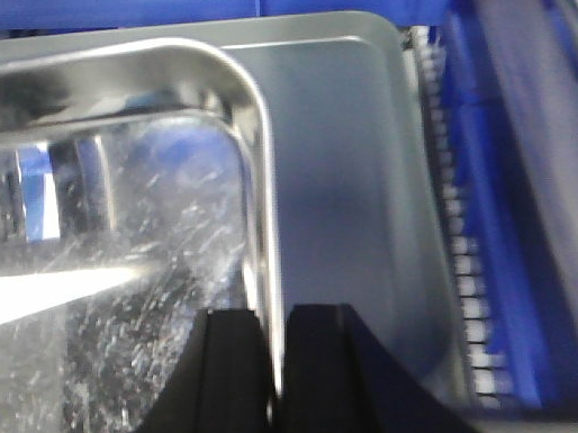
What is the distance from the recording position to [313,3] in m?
0.336

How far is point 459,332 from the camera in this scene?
0.249 m

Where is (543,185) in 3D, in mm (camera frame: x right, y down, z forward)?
(114, -14, 254)

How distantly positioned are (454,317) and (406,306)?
21mm

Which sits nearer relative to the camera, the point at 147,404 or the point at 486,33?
the point at 147,404

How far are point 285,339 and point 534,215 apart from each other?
19.2 centimetres

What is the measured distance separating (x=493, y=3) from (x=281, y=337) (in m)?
0.281

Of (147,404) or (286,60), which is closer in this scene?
(147,404)

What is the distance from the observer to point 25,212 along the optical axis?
10.14 inches

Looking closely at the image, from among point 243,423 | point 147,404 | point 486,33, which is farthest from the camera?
point 486,33

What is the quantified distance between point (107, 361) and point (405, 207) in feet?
0.510

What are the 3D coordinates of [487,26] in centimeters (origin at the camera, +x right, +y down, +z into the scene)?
(11.1, -10.6, 31.1)

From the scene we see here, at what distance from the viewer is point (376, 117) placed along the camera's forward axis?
1.027ft

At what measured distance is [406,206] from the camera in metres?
0.277

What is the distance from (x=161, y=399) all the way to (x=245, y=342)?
19 millimetres

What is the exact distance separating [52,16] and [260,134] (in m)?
0.225

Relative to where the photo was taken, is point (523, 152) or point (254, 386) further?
point (523, 152)

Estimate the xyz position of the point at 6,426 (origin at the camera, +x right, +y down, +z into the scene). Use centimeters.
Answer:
(-11.9, 8.9, 23.2)

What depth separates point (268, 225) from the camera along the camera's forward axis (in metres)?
0.217

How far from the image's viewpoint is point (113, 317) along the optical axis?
9.28 inches

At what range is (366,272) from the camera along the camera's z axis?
262 mm

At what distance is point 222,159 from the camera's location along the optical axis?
244 mm

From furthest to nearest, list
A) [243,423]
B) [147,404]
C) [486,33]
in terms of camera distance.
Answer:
[486,33]
[147,404]
[243,423]
